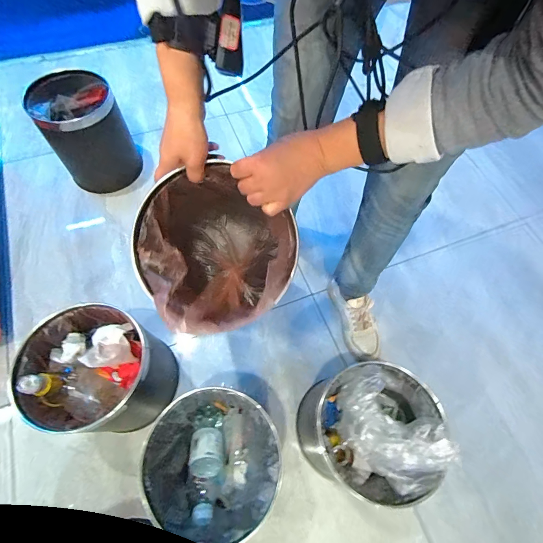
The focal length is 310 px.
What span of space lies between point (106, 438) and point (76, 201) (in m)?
0.72

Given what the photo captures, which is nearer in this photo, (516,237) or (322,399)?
(322,399)

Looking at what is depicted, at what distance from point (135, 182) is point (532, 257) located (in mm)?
1395

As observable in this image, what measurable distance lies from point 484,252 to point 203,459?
103.1 centimetres

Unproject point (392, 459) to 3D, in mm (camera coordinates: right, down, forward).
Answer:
(188, 293, 486)

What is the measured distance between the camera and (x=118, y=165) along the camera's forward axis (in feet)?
3.45

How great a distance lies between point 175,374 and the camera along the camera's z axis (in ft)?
2.58

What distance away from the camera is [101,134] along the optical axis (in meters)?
0.98

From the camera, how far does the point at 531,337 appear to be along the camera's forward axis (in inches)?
35.70

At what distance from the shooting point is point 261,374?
0.81 meters

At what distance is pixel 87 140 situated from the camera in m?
0.96

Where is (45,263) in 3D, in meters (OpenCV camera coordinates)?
(-0.666, -0.024, 0.920)

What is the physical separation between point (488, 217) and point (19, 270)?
152.8 cm

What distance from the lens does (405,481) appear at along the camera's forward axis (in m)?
0.48

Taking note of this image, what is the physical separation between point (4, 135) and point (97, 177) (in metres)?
0.41

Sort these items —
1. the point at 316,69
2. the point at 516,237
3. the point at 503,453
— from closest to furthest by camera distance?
the point at 316,69 < the point at 503,453 < the point at 516,237

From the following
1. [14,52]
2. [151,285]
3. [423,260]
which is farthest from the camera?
[14,52]

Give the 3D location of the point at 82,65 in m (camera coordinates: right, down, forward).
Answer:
(-0.770, -0.838, 1.272)

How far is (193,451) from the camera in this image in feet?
2.02

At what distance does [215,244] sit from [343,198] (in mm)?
574

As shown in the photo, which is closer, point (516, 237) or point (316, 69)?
point (316, 69)

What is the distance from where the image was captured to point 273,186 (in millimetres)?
379

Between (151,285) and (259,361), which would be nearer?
(151,285)
